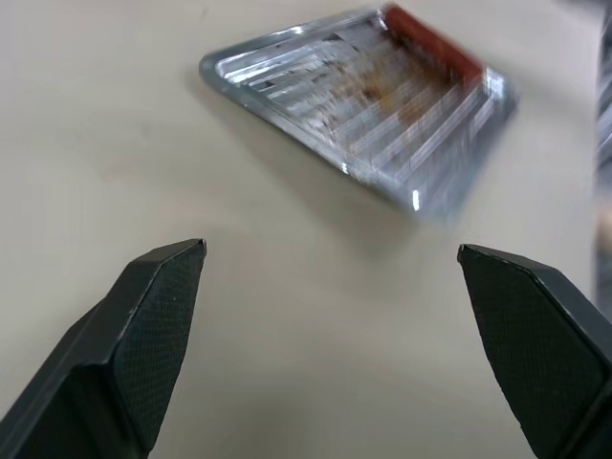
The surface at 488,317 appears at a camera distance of 3.4 in.
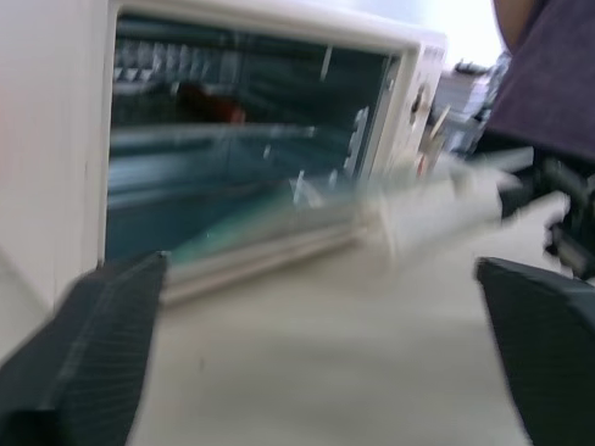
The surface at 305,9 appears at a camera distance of 10.8 in.
